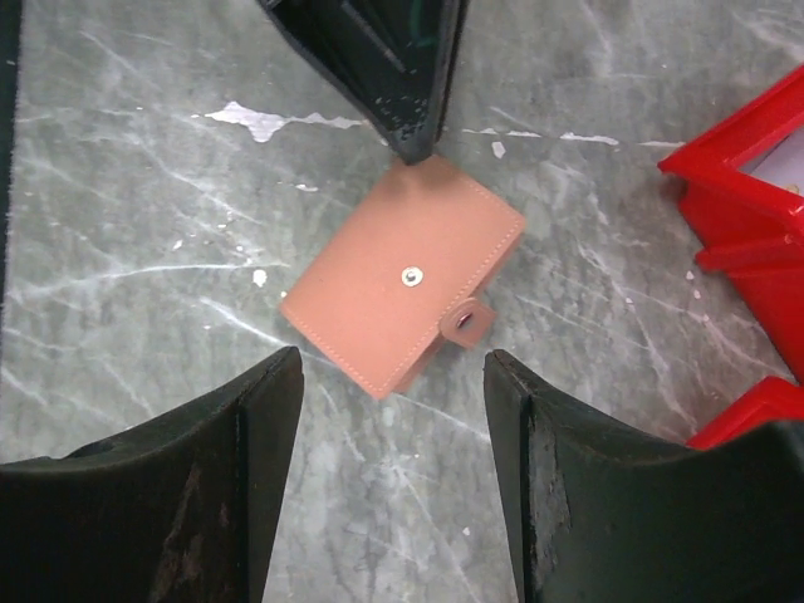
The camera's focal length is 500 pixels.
> Hey, how wide's the wallet at (392, 288)?
4.1 in
> What is the depth value of the wallet at (392, 288)?
8.8 in
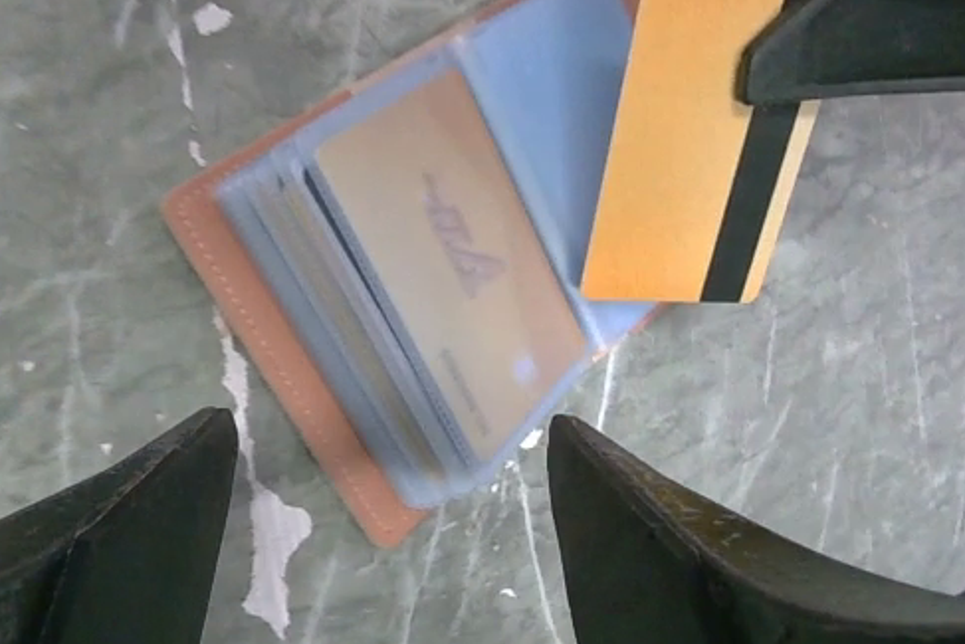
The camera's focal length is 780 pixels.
> What is the depth value of the card holder at (405, 438)?
7.5 in
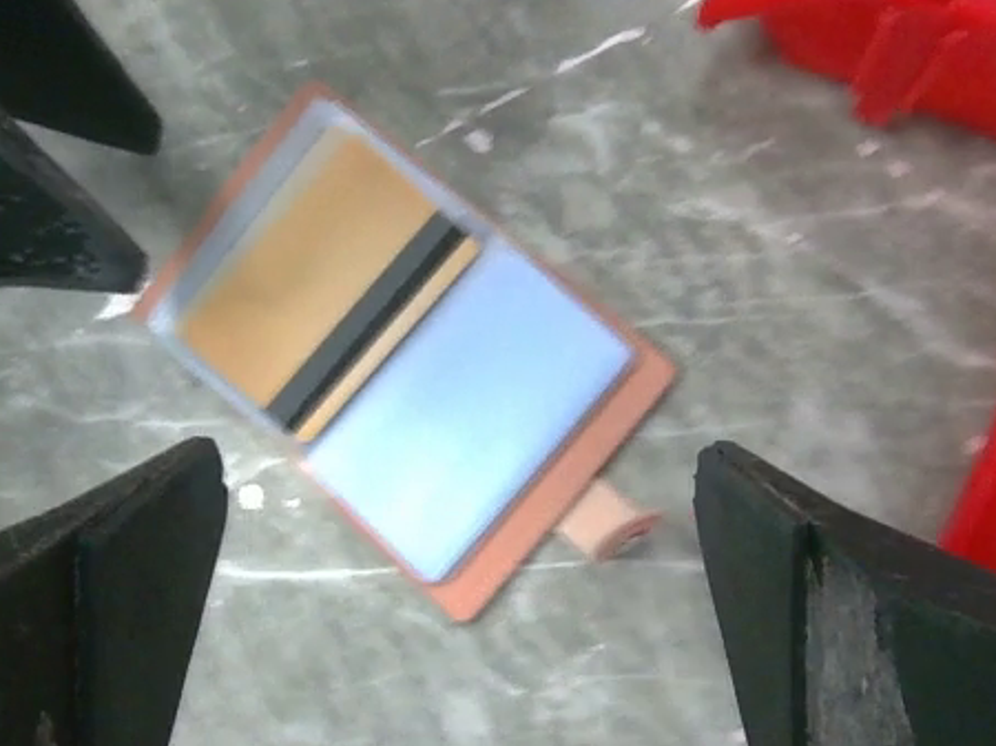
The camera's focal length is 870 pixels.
> What is the depth value of the blue credit card at (492, 379)?
10.6 in
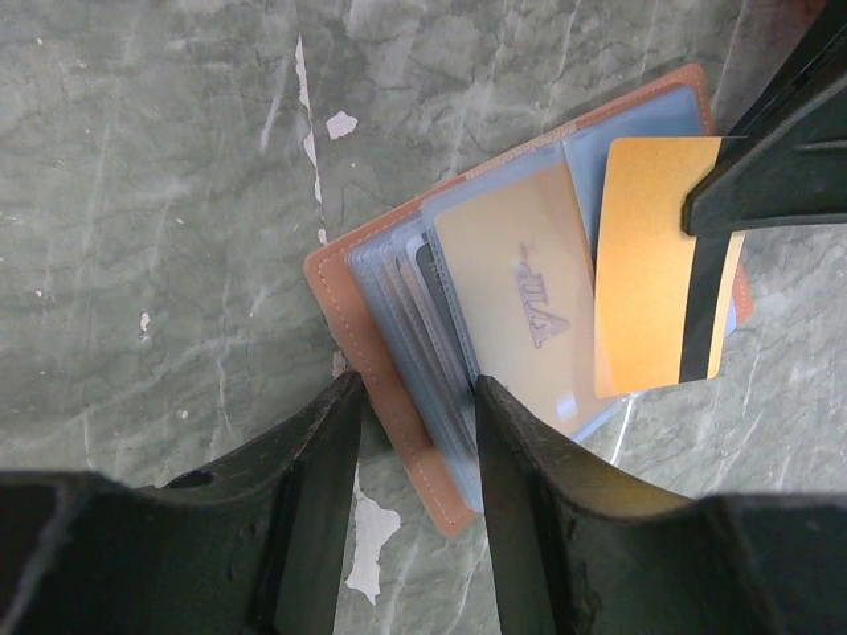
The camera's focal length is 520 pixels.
> What is the depth value of the beige card at (512, 244)?
6.0 in
